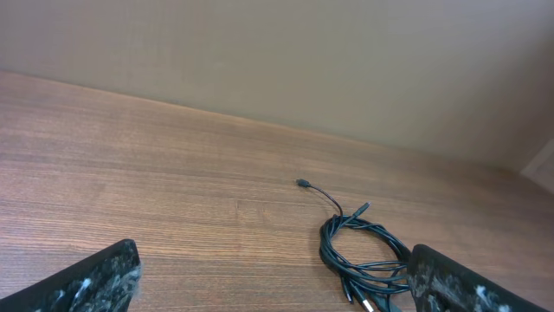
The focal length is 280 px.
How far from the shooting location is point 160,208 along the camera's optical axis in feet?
1.09

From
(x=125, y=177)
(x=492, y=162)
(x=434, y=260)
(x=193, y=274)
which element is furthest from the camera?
(x=492, y=162)

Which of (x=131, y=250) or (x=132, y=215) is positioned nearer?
(x=131, y=250)

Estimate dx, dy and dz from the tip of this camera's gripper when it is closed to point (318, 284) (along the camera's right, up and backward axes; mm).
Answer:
(46, -106, -211)

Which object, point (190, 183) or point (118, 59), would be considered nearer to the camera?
point (190, 183)

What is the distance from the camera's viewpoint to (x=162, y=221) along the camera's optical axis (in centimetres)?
31.8

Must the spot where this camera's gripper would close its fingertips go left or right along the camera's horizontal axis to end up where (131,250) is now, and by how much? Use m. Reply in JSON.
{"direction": "left", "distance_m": 0.046}

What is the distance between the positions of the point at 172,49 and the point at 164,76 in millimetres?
58

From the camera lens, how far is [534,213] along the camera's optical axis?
645mm

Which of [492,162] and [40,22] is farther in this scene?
[492,162]

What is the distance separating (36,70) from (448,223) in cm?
80.6

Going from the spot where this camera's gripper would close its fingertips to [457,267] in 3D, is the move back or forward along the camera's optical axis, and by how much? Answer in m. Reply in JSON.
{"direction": "back", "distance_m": 0.020}

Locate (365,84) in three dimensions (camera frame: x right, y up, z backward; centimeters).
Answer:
(20.3, 16.6, -64.6)

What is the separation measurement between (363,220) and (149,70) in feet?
1.59

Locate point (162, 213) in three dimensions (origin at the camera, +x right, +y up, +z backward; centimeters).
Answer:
(-13.5, -6.7, -32.8)

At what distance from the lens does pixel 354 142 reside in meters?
0.70

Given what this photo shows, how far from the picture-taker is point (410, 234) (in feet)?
1.43

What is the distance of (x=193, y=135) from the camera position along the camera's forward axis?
1.639ft

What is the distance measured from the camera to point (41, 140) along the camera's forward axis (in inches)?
14.66

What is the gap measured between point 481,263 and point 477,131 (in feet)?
1.61

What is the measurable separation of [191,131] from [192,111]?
0.09 metres

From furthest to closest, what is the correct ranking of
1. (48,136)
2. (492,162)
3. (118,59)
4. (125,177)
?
1. (492,162)
2. (118,59)
3. (48,136)
4. (125,177)

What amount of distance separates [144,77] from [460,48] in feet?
2.28

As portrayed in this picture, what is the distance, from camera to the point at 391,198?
51.0 centimetres

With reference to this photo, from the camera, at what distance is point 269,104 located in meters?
0.63

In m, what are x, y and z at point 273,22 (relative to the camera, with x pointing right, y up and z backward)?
(-0.009, 0.261, -0.543)

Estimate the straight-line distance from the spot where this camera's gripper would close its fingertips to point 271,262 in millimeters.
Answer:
234
